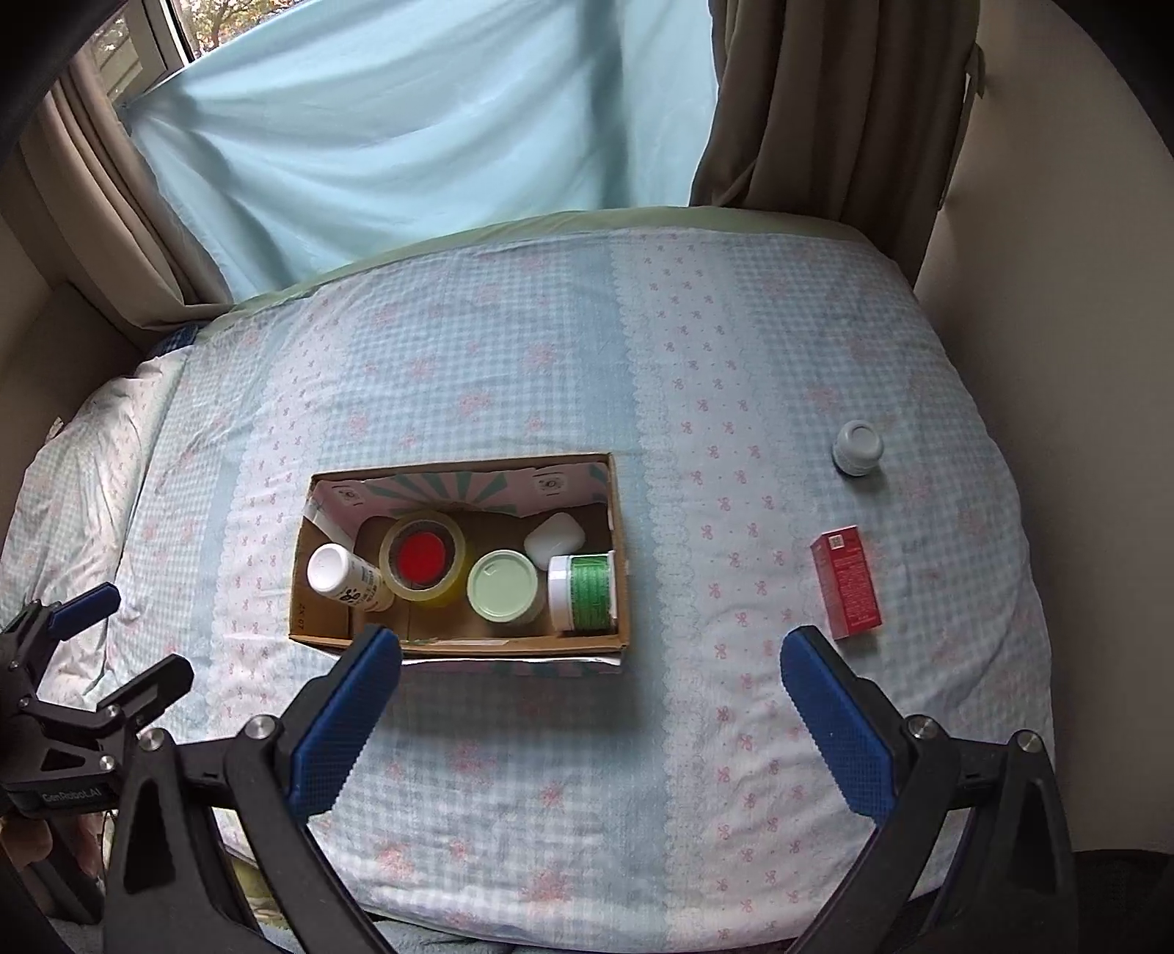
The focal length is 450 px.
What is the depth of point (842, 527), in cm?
42.8
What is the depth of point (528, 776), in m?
0.36
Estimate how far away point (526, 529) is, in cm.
46.3
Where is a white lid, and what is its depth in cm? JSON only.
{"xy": [328, 564], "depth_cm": 35.7}
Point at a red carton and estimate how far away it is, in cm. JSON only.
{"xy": [845, 581], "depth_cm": 37.2}
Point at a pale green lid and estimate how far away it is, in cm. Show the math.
Location: (503, 581)
Endpoints: (502, 550), (502, 622)
Size in pixels = 622 - 550 = 72 px
True size ≈ 6.9 cm
Distance from the camera = focal length · true size / size in pixels = 450 · 6.9 / 72 = 43.1 cm
